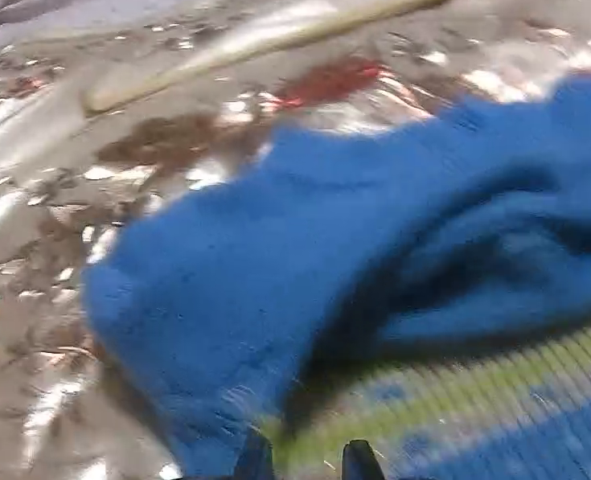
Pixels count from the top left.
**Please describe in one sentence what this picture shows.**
A blurry close-up shows a blue fabric item with a yellow-green and blue patterned section lying on a shiny, silvery surface with brown and red patches, with two dark gripper tips at the bottom edge.

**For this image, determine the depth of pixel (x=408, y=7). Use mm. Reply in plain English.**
Pixel (x=408, y=7) sits about 549 mm away.

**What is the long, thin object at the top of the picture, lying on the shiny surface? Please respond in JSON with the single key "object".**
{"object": "pale yellowish stick or rod"}

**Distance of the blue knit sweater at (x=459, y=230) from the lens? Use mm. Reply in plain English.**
About 208 mm from the camera.

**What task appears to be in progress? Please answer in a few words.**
Handling a piece of fabric, possibly clothing

